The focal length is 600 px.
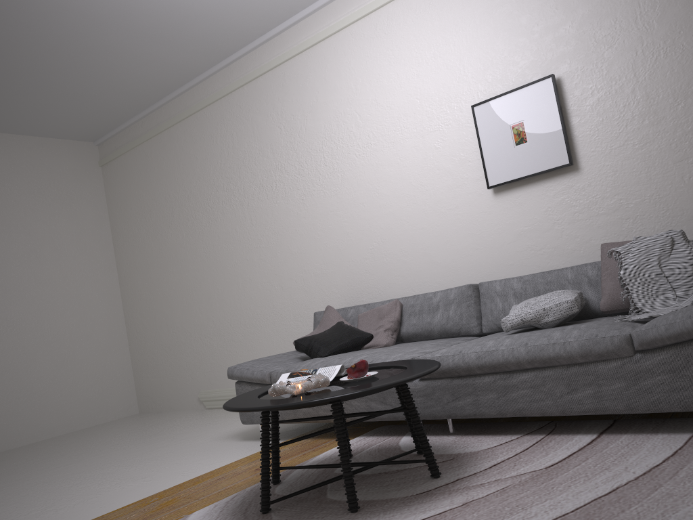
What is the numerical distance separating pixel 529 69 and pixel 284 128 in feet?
7.33

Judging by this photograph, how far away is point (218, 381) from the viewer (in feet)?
19.5

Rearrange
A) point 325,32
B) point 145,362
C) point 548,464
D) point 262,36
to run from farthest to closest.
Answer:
point 145,362
point 262,36
point 325,32
point 548,464

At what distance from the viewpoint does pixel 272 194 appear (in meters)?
5.34

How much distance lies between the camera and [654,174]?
3.41 m

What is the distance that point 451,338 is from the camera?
3766 millimetres

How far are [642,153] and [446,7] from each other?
1.70m

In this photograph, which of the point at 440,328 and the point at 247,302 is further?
the point at 247,302

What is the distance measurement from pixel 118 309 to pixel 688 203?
5975 mm

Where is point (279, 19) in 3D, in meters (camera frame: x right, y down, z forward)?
(-0.76, -2.01, 5.01)

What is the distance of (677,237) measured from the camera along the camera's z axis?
2.97 metres

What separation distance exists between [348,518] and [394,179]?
285 cm

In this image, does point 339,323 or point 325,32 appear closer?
point 339,323

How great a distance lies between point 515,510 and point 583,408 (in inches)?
32.4

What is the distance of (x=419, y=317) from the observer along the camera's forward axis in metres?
3.99

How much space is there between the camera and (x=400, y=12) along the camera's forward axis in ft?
14.4

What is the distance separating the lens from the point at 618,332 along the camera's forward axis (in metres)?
2.51

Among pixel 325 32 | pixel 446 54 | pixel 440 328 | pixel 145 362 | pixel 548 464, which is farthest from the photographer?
pixel 145 362

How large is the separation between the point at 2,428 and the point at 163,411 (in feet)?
4.95

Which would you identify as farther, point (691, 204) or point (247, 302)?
point (247, 302)

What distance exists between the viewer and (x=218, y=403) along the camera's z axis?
595 centimetres

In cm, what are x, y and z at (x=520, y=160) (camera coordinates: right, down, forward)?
(96, -64, 383)

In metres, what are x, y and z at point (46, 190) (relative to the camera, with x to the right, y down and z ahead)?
(-3.54, -0.76, 6.55)
